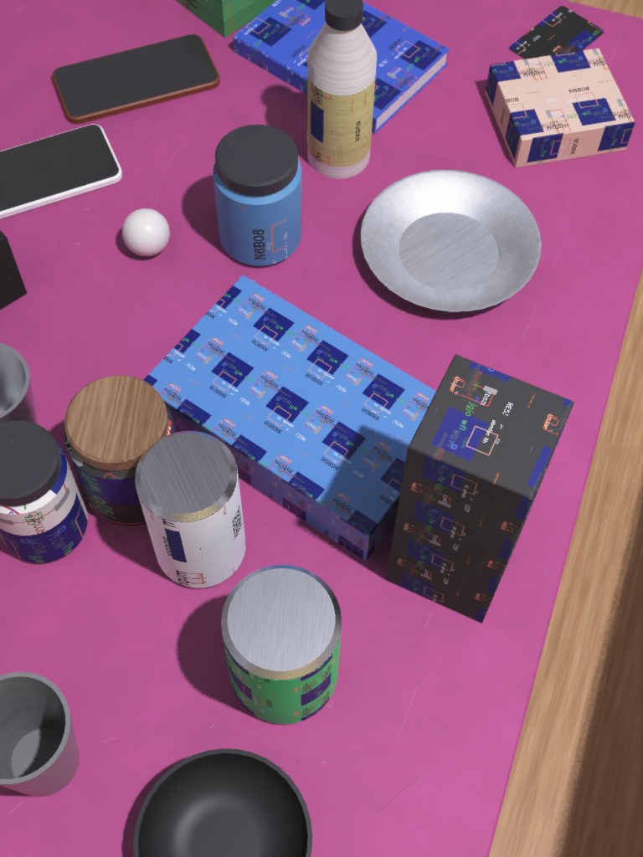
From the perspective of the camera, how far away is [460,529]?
0.689m

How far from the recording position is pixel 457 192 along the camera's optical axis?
97.7cm

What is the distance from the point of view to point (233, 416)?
822 millimetres

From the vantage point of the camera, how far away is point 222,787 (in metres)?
0.730

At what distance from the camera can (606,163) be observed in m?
1.012

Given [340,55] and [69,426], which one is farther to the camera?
[340,55]

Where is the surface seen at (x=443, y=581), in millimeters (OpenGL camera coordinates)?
(84, -105, -765)

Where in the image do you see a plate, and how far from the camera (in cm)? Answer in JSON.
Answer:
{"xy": [450, 240], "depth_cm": 96.1}

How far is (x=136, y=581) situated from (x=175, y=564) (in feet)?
0.177

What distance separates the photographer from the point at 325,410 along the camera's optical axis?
0.825 m

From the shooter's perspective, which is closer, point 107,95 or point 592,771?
point 107,95

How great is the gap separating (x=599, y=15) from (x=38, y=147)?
0.564m

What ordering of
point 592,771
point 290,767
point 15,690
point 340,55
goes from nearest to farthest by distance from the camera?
1. point 15,690
2. point 290,767
3. point 340,55
4. point 592,771

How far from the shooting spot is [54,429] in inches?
34.22

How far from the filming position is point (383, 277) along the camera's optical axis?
921mm

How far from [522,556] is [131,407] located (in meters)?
0.305

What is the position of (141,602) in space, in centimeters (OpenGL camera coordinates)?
(-13.0, -12.5, -80.0)

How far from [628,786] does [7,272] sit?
0.970 metres

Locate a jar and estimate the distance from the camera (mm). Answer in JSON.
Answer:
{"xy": [258, 194], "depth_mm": 869}
